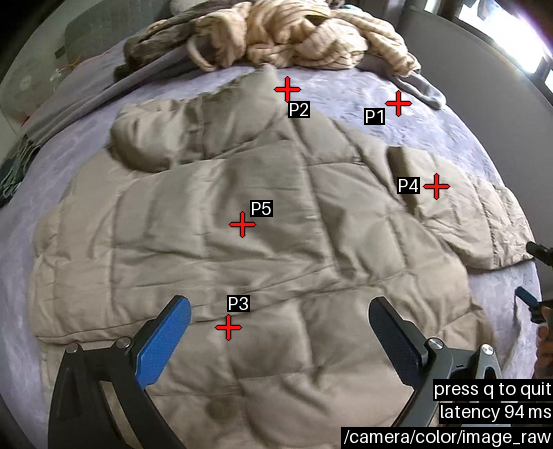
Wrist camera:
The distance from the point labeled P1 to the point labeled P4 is 234 millimeters.
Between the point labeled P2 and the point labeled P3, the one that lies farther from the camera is the point labeled P2.
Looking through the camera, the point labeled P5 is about 171 millimeters away.
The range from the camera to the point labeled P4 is 199 millimeters.
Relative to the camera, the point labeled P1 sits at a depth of 312 millimeters.
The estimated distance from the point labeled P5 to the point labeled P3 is 81 millimeters.
